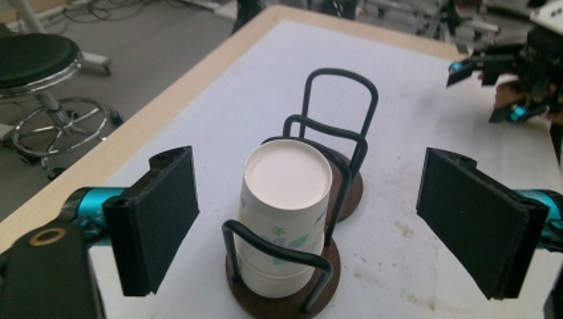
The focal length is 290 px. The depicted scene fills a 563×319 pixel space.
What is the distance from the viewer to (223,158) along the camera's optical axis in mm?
359

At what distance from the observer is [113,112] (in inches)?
49.14

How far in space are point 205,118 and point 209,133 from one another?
1.24 inches

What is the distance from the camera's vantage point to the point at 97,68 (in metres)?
1.48

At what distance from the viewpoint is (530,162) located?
382mm

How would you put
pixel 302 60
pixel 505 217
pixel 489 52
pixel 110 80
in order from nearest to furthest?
pixel 505 217, pixel 489 52, pixel 302 60, pixel 110 80

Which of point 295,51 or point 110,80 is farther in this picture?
point 110,80

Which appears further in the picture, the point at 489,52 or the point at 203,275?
the point at 489,52

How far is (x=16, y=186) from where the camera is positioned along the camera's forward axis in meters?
1.05

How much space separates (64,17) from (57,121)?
1250 millimetres

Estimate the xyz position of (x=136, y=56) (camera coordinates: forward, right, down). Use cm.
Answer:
(160.0, -81.4, -57.6)

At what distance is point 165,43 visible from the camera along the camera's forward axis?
67.36 inches

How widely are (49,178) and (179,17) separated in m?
1.38

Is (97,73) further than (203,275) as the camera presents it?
Yes

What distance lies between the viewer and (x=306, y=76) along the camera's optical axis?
0.49m

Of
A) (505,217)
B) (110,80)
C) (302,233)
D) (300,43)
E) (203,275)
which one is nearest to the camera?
(505,217)

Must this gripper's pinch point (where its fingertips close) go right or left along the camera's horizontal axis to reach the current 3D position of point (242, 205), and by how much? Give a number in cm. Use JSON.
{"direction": "left", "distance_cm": 3.4}

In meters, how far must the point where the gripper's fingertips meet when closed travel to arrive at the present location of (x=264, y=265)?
0.12

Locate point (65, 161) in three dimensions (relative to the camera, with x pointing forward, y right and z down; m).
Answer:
(1.101, -0.832, 0.007)

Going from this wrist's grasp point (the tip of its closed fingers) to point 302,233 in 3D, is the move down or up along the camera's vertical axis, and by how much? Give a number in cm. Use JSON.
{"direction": "down", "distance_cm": 3.7}

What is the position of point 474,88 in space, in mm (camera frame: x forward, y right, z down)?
(493, 333, -123)

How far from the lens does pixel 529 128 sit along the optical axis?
0.43 meters

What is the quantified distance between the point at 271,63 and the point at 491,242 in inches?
19.02

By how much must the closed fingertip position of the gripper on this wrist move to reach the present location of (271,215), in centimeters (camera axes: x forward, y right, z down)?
(4.6, -1.5, 2.4)

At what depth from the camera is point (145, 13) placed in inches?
77.06

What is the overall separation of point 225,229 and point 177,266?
135mm

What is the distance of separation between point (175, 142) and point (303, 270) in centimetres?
24.2
